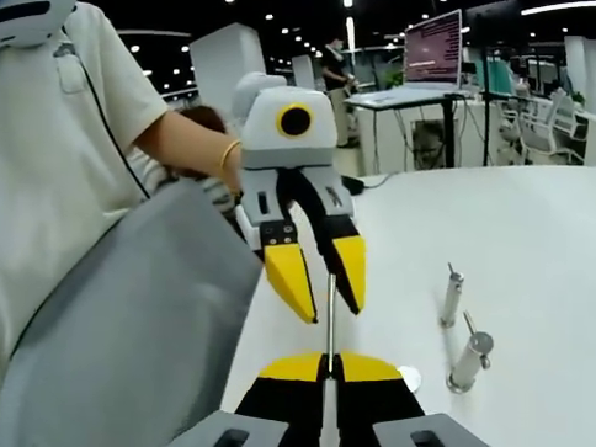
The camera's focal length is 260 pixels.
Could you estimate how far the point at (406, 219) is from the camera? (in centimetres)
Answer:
39.2 centimetres
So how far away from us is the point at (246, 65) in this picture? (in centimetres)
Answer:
364.2 centimetres
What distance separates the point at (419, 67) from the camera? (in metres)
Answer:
0.669 metres
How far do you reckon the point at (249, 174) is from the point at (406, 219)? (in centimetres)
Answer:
28.7 centimetres
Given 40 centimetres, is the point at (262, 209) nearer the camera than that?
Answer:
Yes
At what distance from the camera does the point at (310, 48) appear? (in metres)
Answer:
4.855 metres
